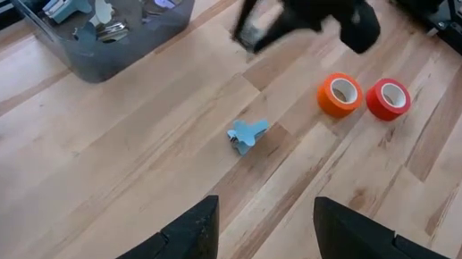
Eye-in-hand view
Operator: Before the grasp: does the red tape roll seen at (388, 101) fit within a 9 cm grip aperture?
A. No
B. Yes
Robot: B. Yes
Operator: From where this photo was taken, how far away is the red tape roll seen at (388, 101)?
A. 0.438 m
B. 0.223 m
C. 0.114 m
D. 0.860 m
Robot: A. 0.438 m
